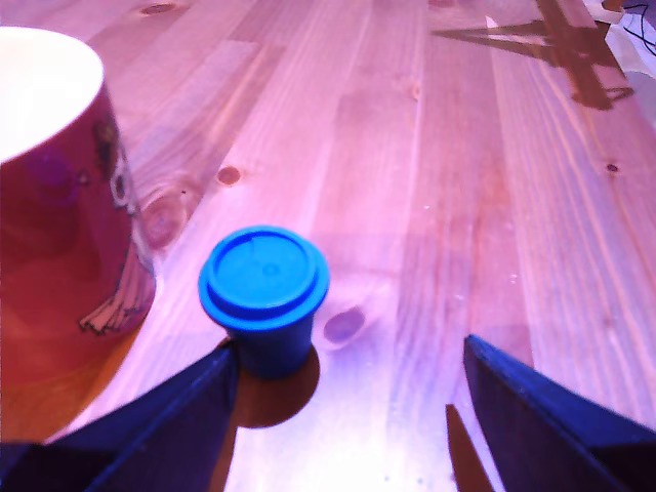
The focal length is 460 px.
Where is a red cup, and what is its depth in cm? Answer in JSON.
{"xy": [76, 261], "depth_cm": 12.4}
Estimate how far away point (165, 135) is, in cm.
24.5
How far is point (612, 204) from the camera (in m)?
0.215
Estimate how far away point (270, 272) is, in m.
0.125
